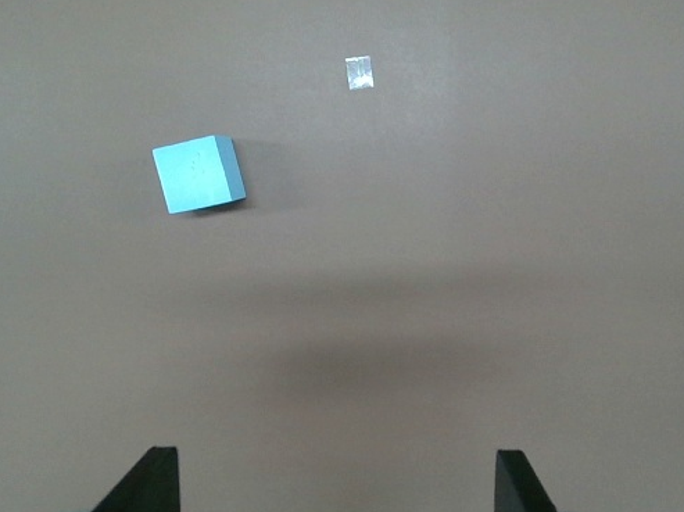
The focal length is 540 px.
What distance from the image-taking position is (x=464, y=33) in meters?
0.503

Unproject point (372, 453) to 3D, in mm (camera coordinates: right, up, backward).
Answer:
(34, -214, -582)

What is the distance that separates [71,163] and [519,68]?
0.452 metres

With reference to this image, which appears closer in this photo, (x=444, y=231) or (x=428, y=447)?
(x=444, y=231)

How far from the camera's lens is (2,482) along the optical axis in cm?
62.0

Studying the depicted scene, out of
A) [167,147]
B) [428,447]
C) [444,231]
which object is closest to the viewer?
[167,147]

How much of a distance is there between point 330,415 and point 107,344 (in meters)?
0.249

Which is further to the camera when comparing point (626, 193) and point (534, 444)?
point (534, 444)

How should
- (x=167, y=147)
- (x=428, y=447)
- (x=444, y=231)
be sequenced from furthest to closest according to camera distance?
1. (x=428, y=447)
2. (x=444, y=231)
3. (x=167, y=147)

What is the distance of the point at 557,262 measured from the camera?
53.3 cm

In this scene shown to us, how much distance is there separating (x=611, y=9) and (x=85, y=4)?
50.0cm

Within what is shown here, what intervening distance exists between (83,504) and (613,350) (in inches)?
23.84

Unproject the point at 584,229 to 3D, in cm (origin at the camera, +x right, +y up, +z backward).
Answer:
(24.4, 2.6, -52.5)

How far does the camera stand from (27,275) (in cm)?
57.7

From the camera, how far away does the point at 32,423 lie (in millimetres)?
605

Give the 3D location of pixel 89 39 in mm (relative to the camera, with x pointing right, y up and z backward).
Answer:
(-243, 209, -531)

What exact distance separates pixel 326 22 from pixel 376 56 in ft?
0.186

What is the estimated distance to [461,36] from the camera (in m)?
0.504

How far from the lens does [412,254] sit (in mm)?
543

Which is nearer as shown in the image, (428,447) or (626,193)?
(626,193)

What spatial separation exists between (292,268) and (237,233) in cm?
6.5

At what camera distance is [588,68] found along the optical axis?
1.639ft

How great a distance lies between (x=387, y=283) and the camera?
55.0 centimetres
